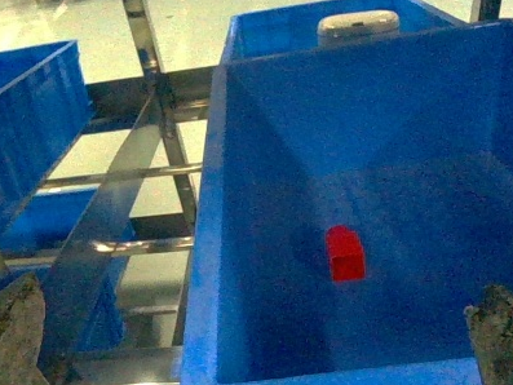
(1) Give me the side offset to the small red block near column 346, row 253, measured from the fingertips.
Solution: About 4.6 in right, I think.
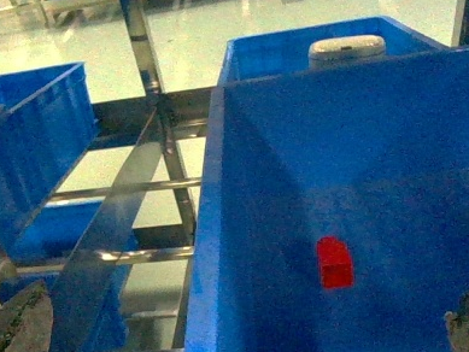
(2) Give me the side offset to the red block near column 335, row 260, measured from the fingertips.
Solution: About 4.7 in right, I think.
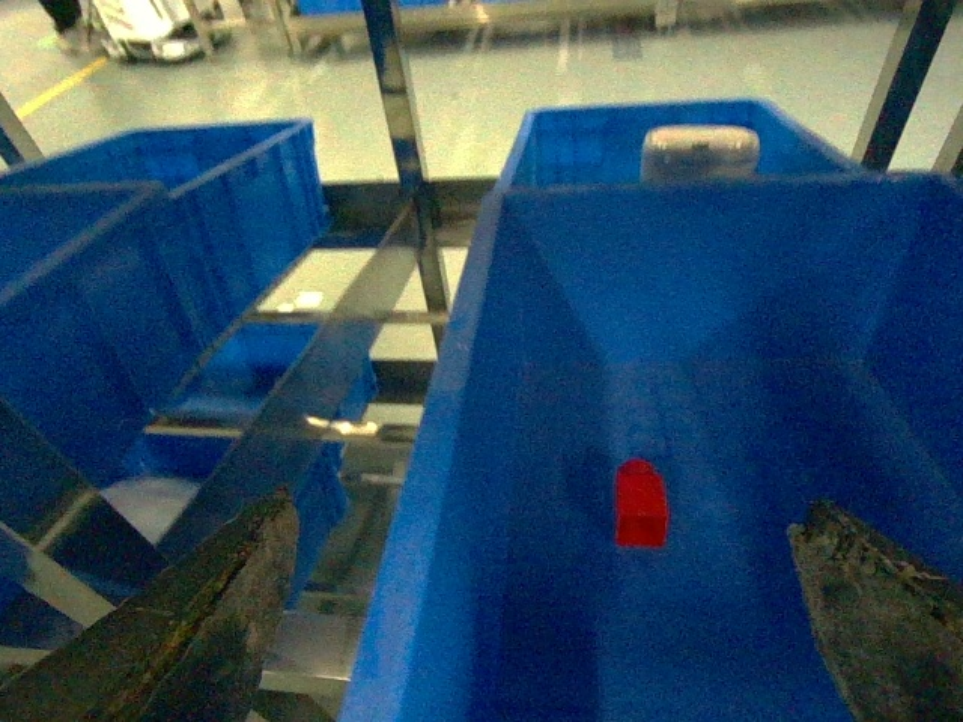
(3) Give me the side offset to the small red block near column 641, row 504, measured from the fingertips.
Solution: About 3.4 in right, I think.
